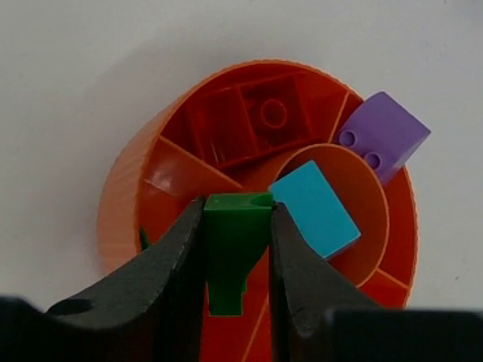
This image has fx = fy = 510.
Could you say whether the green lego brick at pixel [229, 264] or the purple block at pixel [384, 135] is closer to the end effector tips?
green lego brick
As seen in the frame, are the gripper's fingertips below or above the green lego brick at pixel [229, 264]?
above
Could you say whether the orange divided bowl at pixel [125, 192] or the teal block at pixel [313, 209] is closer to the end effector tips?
teal block
